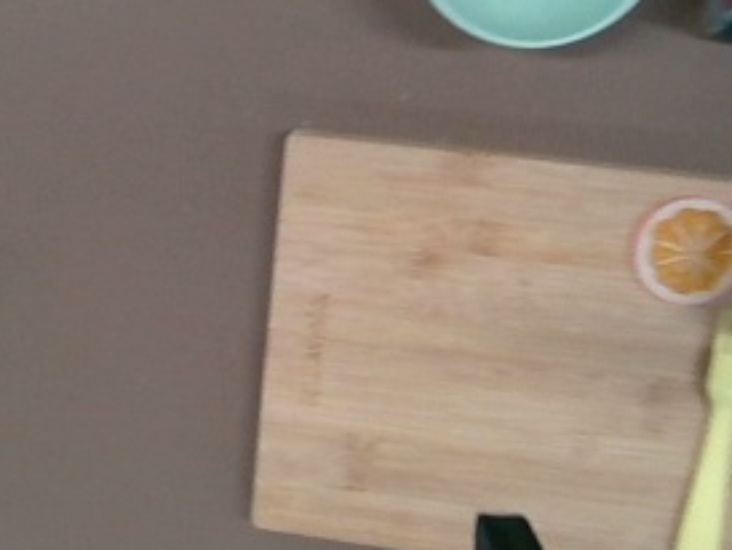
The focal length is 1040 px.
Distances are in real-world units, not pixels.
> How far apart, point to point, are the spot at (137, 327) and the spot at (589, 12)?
The distance from the spot at (137, 327) to the spot at (589, 12) is 30.4cm.
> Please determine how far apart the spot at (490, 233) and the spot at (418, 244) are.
The real-world distance between the spot at (490, 233) and the spot at (418, 244) is approximately 3.8cm.
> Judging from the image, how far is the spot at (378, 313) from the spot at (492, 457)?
The straight-line distance between the spot at (378, 313) and the spot at (492, 457) is 10.6cm.
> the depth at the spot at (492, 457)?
The photo places the spot at (492, 457) at a depth of 60.6cm.
